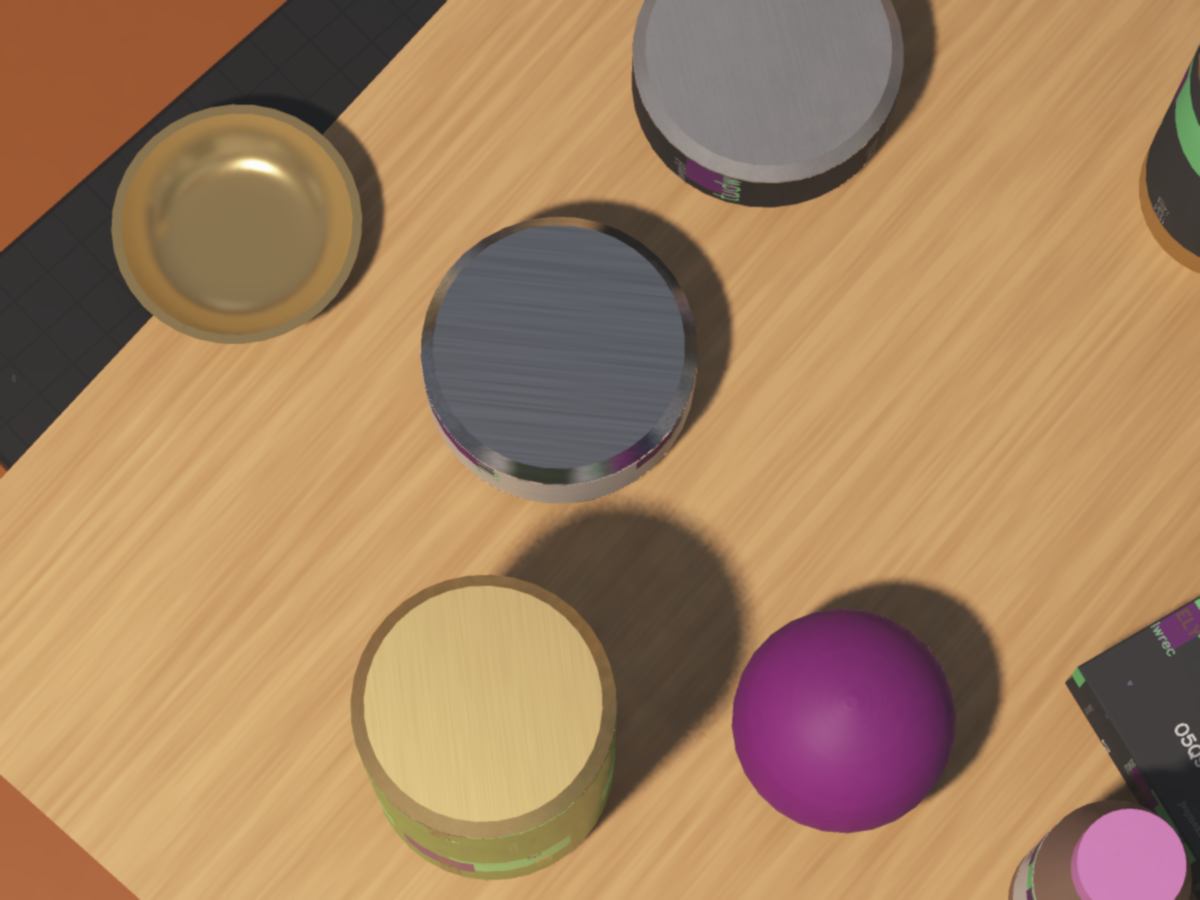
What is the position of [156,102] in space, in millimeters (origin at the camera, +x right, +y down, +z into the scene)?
(-236, -185, 1876)

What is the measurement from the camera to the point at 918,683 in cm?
102.7

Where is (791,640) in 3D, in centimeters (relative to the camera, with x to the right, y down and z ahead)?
(5.6, 5.6, 103.5)

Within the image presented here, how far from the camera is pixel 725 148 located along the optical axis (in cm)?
109.0

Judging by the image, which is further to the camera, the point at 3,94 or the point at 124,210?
the point at 3,94

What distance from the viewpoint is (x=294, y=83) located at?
1132 millimetres

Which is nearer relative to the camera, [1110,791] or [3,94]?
[1110,791]

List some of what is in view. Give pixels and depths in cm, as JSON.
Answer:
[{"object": "bowl", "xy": [236, 224], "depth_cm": 111.6}]

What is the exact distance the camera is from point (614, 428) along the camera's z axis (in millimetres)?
1069

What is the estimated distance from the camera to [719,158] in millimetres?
1090

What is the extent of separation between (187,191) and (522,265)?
116 mm

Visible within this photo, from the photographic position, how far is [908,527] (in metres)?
1.098

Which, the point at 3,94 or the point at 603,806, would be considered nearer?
the point at 603,806

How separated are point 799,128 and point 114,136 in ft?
2.775

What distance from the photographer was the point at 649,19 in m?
1.099

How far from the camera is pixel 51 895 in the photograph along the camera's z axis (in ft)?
5.833

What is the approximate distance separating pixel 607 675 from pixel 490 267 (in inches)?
6.34
